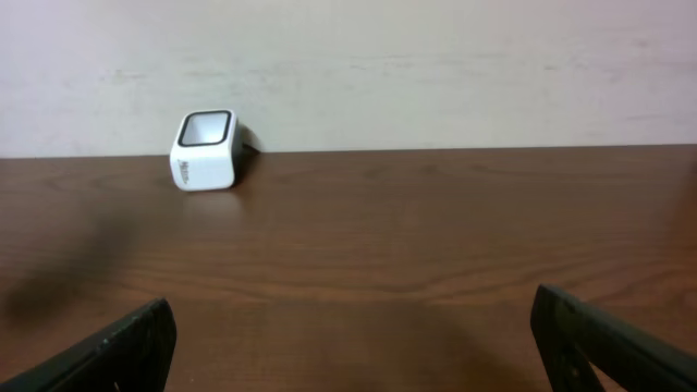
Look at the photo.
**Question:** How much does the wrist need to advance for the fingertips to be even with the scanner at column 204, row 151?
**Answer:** 388 millimeters.

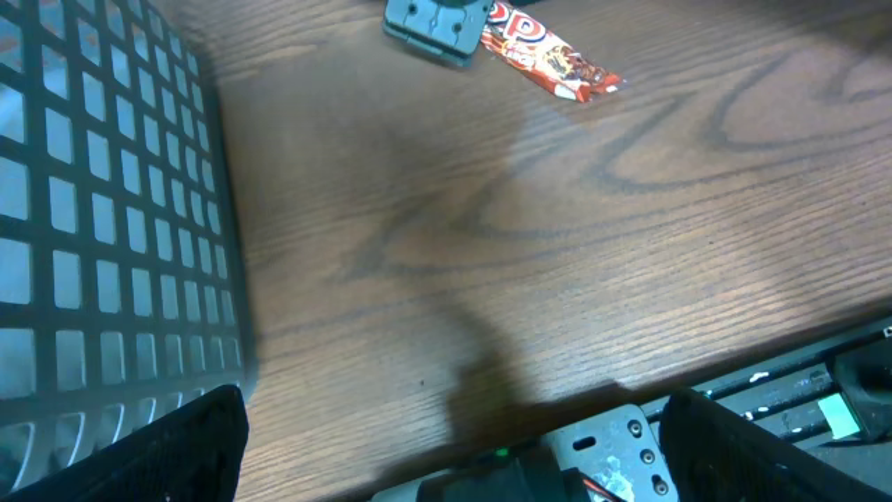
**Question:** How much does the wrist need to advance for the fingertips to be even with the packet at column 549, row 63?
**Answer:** 350 millimeters.

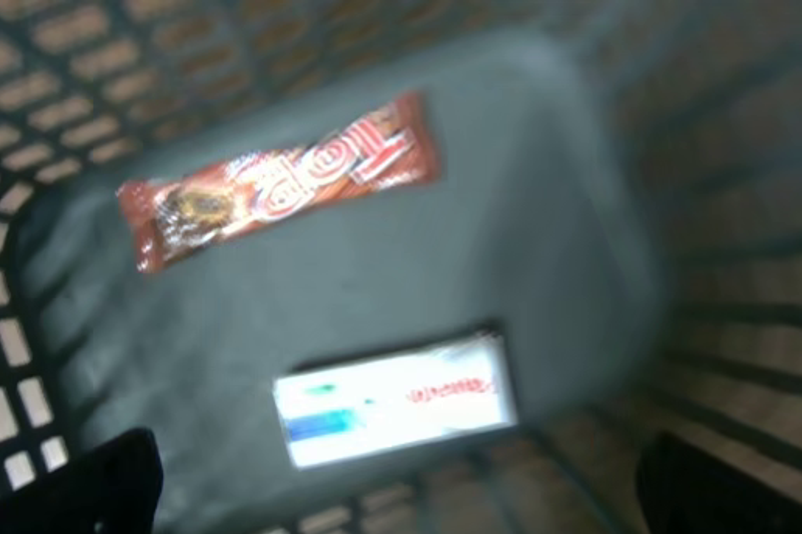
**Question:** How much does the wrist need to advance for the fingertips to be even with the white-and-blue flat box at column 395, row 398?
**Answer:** 158 millimeters.

